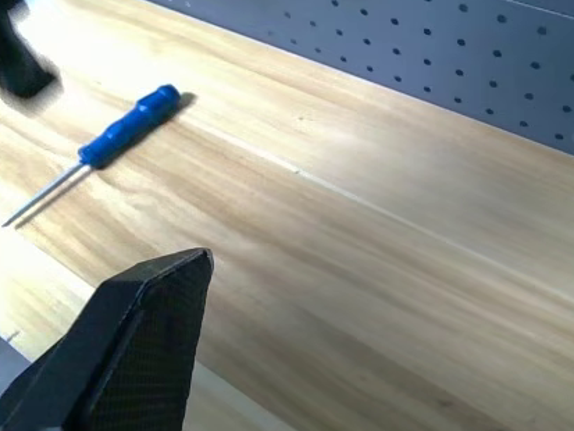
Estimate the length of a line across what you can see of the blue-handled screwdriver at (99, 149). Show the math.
Actual size ≈ 15.0 cm
Opposite edges: (8, 218), (177, 91)
Size in pixels = √((177 − 8)² + (218 − 91)²) = 211 px
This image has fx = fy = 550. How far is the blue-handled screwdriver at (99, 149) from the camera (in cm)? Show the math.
Depth = focal length × actual size / size in pixels = 550 × 15.0 / 211 = 39.1 cm
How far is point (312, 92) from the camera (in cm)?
41.1
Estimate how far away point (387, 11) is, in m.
0.38
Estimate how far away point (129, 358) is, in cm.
6.7
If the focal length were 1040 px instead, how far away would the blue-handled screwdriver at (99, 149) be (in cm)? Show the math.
Depth = focal length × actual size / size in pixels = 1040 × 15.0 / 211 = 73.9 cm
